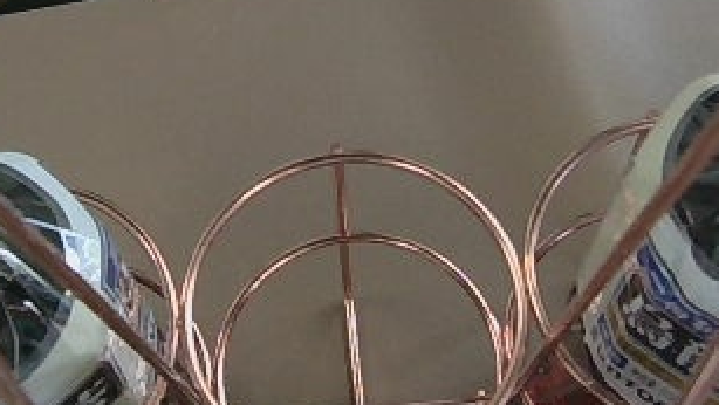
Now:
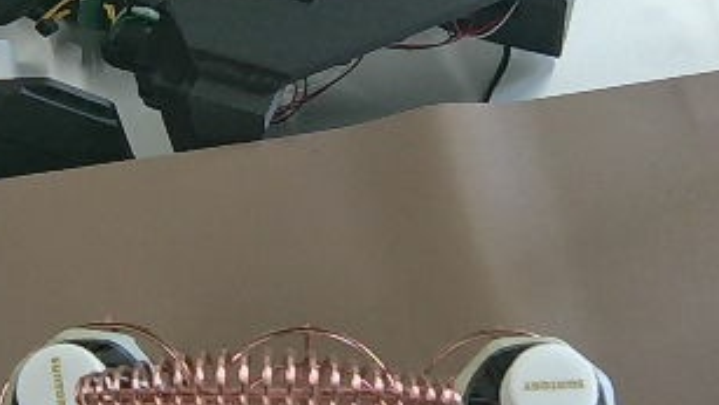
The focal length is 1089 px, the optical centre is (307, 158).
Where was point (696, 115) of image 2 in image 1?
out of view
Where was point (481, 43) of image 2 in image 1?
out of view
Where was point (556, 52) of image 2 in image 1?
out of view
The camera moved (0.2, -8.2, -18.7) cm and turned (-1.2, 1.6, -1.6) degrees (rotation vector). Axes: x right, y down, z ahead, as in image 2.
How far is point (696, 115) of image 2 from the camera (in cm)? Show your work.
Match in image 1: out of view, so can't triangulate
Depth: about 64.9 cm
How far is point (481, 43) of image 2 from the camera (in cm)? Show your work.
Match in image 1: out of view, so can't triangulate
Depth: about 79.7 cm
